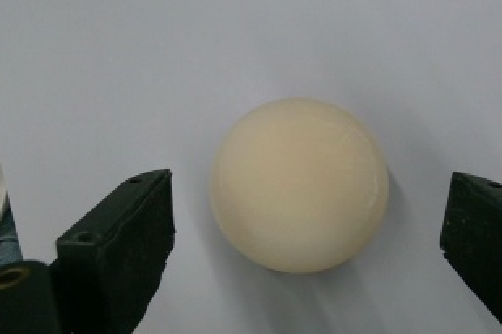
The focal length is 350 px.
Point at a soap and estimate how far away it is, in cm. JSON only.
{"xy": [298, 182], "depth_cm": 12.7}
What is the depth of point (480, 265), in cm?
7.9
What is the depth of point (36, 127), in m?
0.173
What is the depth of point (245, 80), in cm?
17.6
